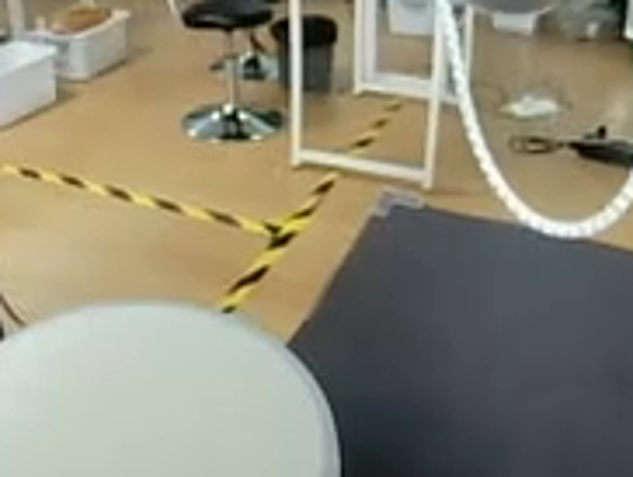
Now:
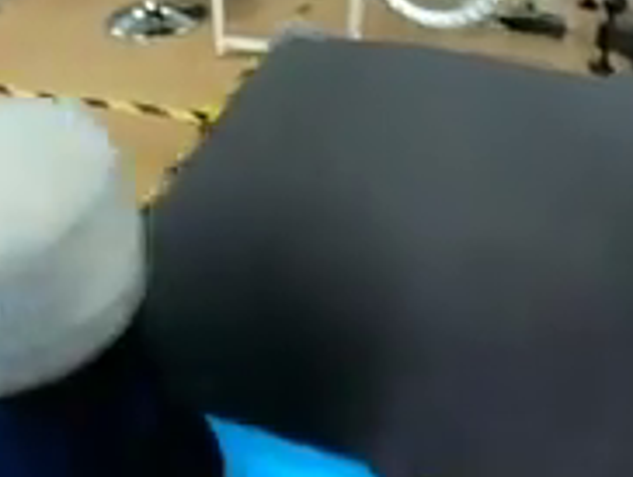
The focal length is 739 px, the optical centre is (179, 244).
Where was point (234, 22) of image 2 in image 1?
[311, 133]
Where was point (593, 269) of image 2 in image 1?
out of view
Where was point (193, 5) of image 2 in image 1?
[270, 111]
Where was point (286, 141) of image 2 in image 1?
[386, 327]
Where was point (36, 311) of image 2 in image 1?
moved
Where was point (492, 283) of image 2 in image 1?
out of view
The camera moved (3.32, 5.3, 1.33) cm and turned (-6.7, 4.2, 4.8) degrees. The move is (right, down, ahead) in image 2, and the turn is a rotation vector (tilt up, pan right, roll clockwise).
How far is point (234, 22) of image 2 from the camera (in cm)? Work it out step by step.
Match in image 1: (311, 133)
Lens distortion: too large to triangulate
Depth by eye ≈ 244.5 cm
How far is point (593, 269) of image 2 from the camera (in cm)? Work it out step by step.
Match in image 1: out of view, so can't triangulate
Depth by eye ≈ 33.6 cm
